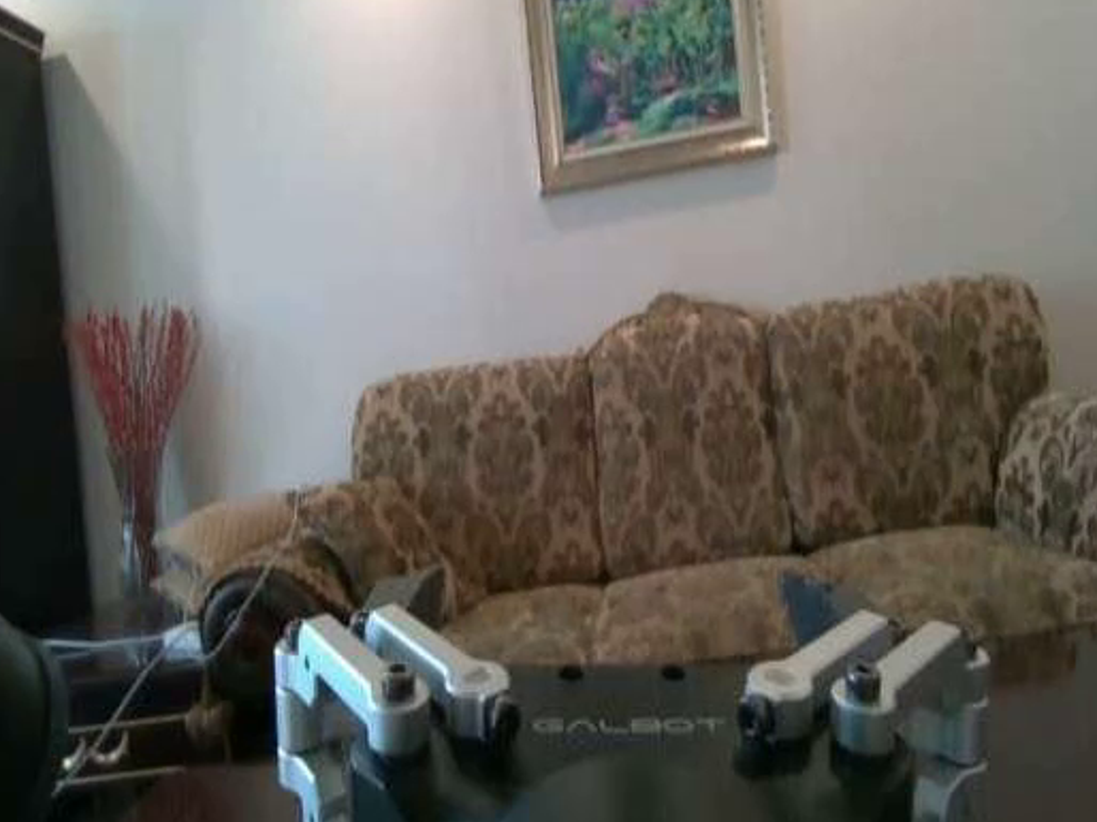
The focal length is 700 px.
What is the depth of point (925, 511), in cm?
186.7
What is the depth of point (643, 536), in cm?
198.4
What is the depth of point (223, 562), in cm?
187.7
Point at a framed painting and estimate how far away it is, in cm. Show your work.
Location: (645, 5)
Edge pixels: (529, 56), (763, 35)
Apparent span = √((763 - 529)² + (56 - 35)²) = 235 px
True span ≈ 79.1 cm
Depth = focal length · true span / apparent span = 700 · 79.1 / 235 = 235.6 cm
